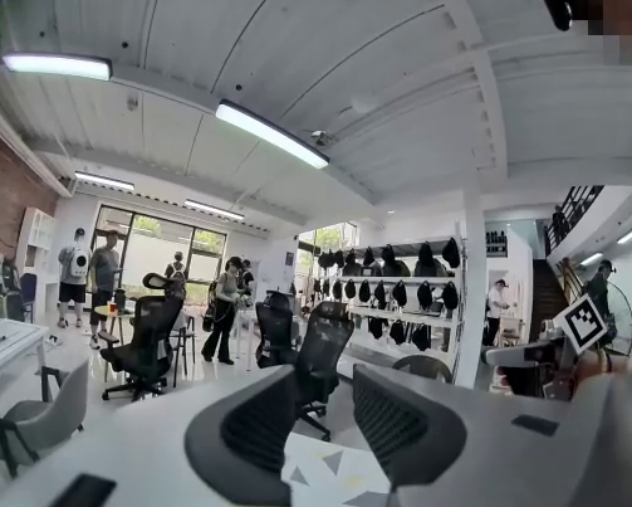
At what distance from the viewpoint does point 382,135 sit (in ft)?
6.062

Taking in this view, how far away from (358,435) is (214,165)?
377.0cm

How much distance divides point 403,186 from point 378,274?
1.449 m

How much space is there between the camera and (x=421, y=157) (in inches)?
80.39

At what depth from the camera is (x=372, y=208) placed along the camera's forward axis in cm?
310.0

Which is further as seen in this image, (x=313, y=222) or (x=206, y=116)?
(x=313, y=222)

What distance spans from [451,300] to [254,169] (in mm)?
3017

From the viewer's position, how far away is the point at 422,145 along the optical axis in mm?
1839

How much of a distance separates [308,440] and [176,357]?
6.173 feet

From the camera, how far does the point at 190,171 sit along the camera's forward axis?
277.0 centimetres

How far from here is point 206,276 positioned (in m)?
4.108

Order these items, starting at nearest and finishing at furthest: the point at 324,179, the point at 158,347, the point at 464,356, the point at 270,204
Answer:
1. the point at 158,347
2. the point at 464,356
3. the point at 324,179
4. the point at 270,204

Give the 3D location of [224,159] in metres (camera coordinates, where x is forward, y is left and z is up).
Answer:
(2.492, 1.313, 1.379)

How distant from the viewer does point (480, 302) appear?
5.392 ft

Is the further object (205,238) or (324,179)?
(205,238)

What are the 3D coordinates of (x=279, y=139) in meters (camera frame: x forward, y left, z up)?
(1.629, 0.336, 1.061)

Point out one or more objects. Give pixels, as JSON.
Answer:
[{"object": "cloth", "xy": [329, 497]}]

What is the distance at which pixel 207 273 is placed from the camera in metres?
4.130
